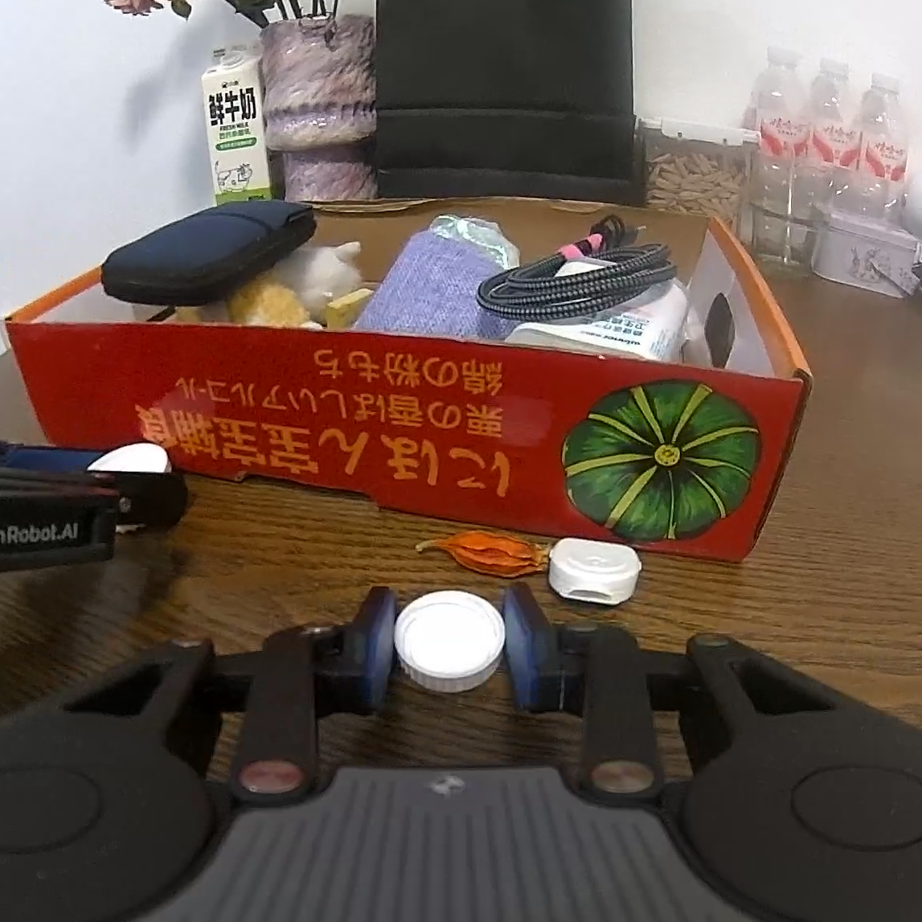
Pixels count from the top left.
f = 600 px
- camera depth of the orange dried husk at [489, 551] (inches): 7
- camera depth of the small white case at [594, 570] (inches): 7
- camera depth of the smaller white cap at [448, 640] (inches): 5
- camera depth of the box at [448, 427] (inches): 7
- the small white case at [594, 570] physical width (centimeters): 3
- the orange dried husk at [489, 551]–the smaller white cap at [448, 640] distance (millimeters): 63
